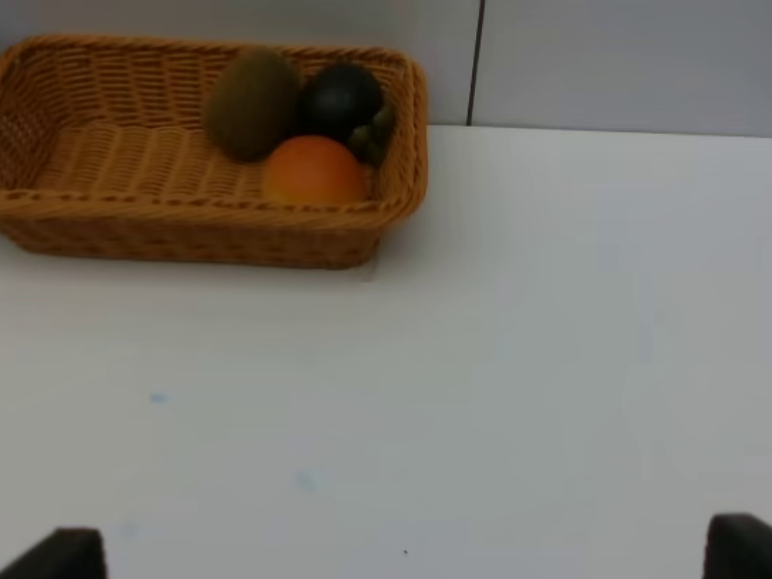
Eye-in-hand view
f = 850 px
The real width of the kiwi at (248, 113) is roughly 9 cm.
